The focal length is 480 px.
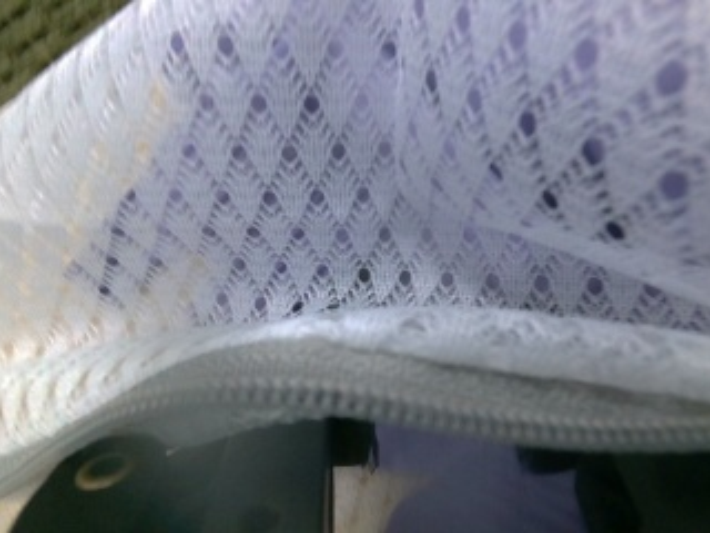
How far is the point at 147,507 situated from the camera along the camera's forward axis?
0.051m

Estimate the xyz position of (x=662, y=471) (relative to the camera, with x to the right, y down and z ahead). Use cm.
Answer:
(3.4, 2.3, 5.0)

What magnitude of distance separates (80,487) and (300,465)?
0.079 ft

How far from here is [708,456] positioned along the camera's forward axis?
0.052 metres

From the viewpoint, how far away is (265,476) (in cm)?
5.4

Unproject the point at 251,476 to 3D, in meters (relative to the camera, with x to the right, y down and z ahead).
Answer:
(-0.011, 0.023, 0.054)

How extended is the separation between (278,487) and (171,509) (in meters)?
0.011

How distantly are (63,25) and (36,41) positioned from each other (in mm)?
12

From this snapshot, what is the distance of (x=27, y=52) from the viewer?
207mm

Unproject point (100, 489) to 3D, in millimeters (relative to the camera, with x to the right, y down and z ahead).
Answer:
(-28, 24, 54)

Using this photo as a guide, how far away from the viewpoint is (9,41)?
7.92 inches

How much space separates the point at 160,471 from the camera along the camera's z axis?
57mm

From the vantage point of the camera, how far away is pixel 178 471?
0.057 meters

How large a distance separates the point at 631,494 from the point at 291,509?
0.035 meters

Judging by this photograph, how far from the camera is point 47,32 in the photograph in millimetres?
208

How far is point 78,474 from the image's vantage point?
57 millimetres
